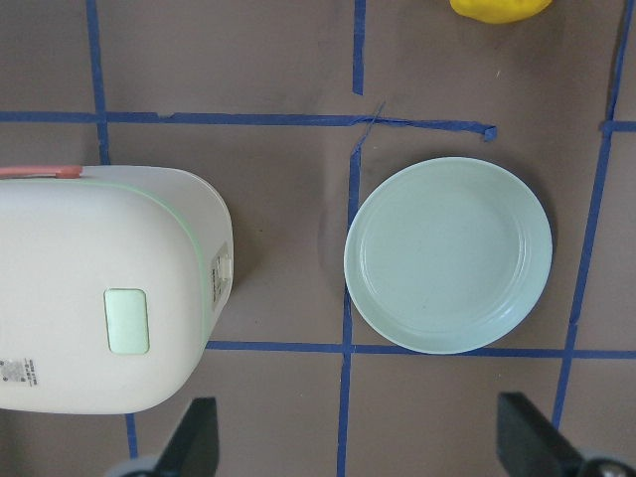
Q1. camera distance: point x=599, y=324 less than point x=122, y=172?
A1. No.

Q2. Measured from the camera, is point x=463, y=35 farther than point x=41, y=328?
A2. Yes.

Q3. If I'm looking through this camera, how far away is point x=463, y=272? Give it in millimeters. Roughly is fine. Number only.
A3. 467

Q4. i need the depth for point x=448, y=183
Give it in millimeters. Roughly is fine. Number only.
A4. 440

Q5. What's the camera's distance to point x=458, y=261? Give it in millimeters. Roughly is fine. Number only.
A5. 464

Q6. Please estimate how far point x=122, y=172 lies from point x=463, y=35. Give it in millimeters. Roughly is fine. Number only.
A6. 323

Q7. How distant is point x=41, y=328 from point x=448, y=183? Give it in millimeters. Roughly is fine. Number only.
A7. 353

